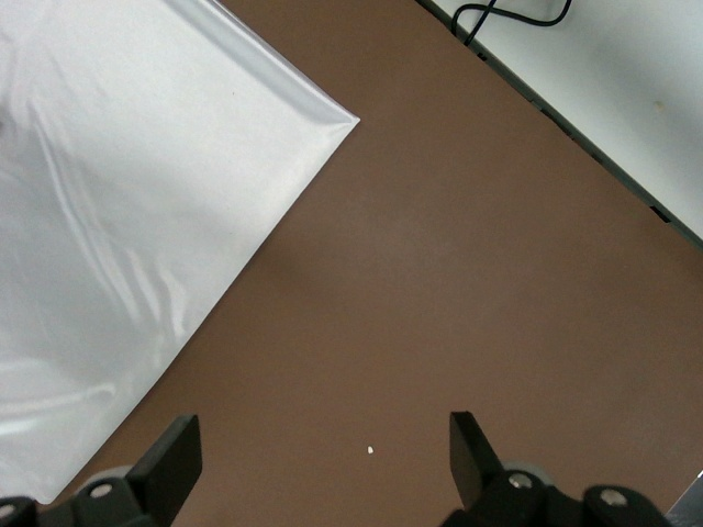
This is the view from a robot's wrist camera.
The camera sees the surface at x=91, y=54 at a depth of 54.2 centimetres.
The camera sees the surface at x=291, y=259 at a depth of 58.0 centimetres.
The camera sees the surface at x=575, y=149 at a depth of 59.4 centimetres.
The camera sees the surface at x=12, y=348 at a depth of 56.0 centimetres.
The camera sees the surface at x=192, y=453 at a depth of 14.3 centimetres.
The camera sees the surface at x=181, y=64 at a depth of 55.0 centimetres.
